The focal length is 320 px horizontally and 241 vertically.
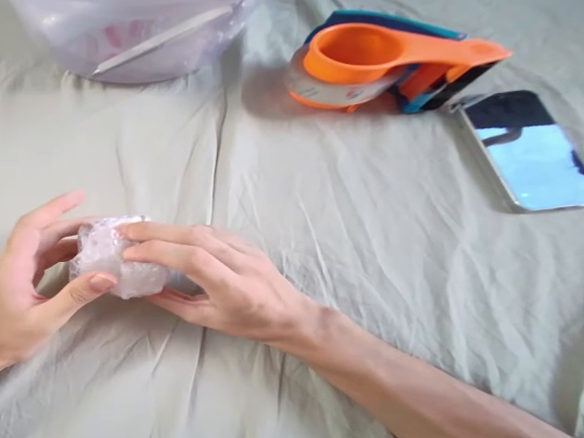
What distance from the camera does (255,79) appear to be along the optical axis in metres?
0.412

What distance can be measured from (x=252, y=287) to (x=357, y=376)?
12.4cm

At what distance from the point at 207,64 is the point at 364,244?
0.300 metres

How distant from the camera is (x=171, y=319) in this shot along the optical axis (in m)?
0.241

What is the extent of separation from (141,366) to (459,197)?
35.4 centimetres

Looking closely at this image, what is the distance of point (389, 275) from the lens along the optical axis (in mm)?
353

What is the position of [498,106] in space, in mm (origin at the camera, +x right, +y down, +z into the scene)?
(165, -130, 483)

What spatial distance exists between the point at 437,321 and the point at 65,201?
326 mm

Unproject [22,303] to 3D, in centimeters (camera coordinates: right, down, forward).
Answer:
(-13.9, 5.8, 13.7)

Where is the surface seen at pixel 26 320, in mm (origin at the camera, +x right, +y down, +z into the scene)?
(-135, 71, 135)

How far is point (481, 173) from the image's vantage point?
44.9cm

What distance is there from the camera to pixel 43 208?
0.160 meters

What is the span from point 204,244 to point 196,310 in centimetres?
7.2

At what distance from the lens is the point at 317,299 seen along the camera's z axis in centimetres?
31.2

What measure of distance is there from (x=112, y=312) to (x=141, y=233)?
0.112 m

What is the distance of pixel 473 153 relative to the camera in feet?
1.505

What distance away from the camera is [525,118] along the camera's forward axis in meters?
0.486

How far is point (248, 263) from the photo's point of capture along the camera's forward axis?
0.199 metres
